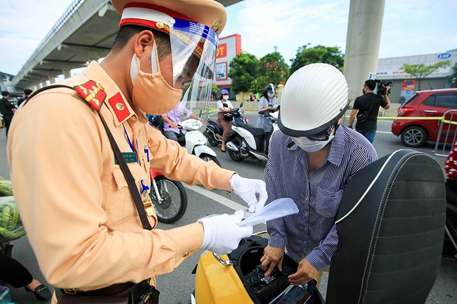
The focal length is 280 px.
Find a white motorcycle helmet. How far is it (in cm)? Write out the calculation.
Position in the image: (313, 100)
Edges: (288, 134), (337, 68)
Span in pixels = sqrt((337 - 288)**2 + (134 - 68)**2) = 82 px
True span ~ 25.9 cm
Depth = focal length * true span / span in pixels = 280 * 25.9 / 82 = 88.4 cm
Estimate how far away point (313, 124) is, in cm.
87.6
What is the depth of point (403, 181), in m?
0.63
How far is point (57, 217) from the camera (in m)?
0.58
